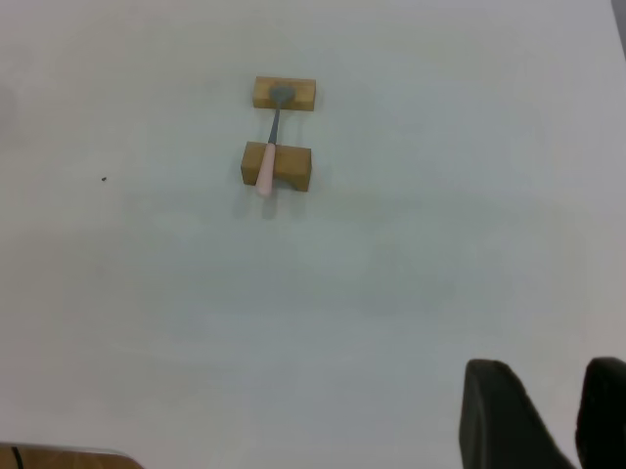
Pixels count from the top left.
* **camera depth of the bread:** not in frame
